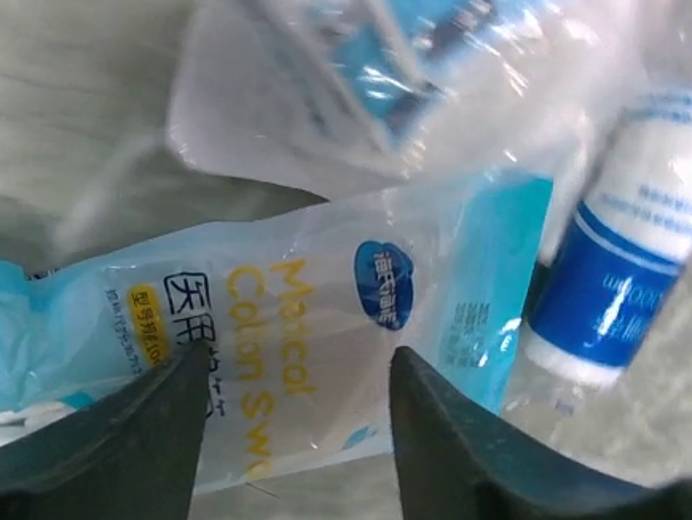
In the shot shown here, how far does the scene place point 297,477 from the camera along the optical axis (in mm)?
187

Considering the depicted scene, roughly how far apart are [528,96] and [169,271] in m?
0.09

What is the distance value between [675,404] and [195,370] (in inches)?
7.70

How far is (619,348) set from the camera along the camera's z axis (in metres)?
0.17

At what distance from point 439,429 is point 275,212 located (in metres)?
0.08

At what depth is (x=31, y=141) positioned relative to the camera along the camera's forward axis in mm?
126

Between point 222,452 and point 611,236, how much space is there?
110 mm

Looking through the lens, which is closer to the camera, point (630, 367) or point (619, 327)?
point (619, 327)

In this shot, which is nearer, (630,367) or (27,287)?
(27,287)

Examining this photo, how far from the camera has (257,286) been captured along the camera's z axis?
13.9 cm

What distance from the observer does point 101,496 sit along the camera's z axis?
0.250ft

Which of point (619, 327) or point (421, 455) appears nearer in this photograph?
point (421, 455)

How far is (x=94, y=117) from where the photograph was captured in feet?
0.42

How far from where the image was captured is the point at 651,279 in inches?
6.33

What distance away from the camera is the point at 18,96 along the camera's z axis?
122 millimetres

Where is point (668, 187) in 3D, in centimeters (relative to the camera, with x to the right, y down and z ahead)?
(7.6, -1.7, 15.1)

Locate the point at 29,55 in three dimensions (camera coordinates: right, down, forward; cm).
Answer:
(-6.2, -4.0, 12.0)

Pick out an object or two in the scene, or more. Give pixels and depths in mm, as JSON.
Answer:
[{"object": "blue-and-white bottle", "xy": [643, 238], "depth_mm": 156}]
